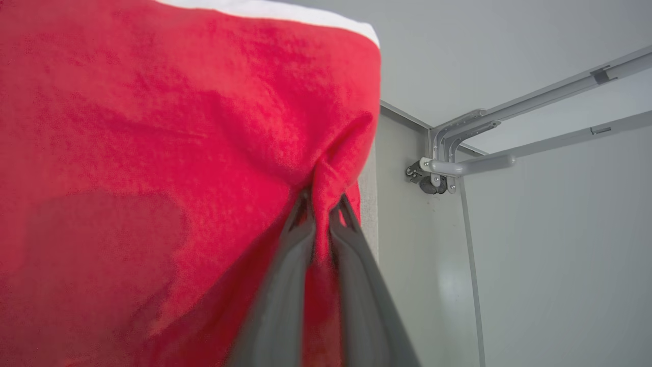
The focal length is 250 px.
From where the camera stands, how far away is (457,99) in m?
0.665

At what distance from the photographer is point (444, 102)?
27.22 inches

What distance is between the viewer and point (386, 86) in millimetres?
686

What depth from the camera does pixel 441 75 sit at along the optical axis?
2.010 feet

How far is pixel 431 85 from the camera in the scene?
0.659m

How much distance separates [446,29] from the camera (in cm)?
50.8

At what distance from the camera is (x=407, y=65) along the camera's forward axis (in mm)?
616
